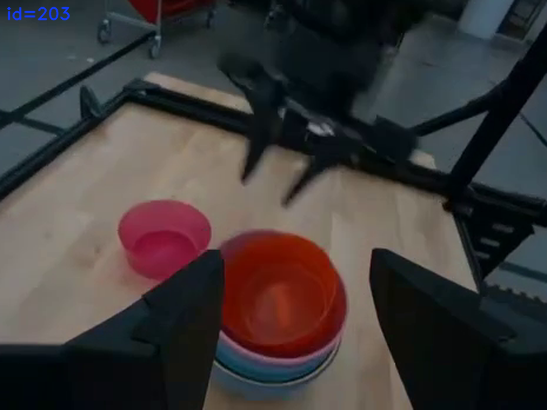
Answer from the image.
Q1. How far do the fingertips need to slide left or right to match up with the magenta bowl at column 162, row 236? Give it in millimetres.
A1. 157 to the left

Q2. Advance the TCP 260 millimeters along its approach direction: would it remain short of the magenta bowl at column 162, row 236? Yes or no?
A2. yes

